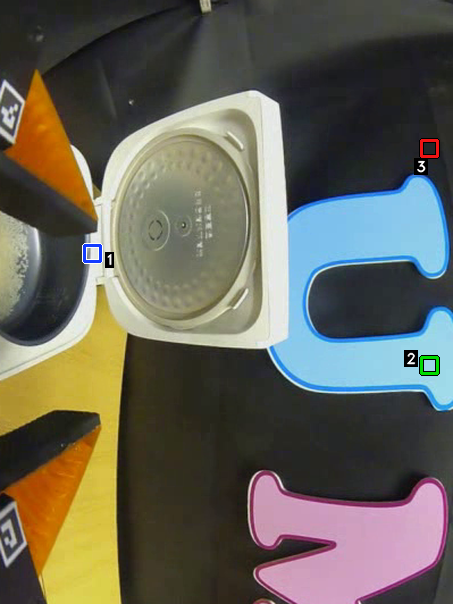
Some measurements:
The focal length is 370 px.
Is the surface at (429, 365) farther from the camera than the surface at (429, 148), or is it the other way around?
surface at (429, 148)
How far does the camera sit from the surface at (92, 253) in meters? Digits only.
0.431
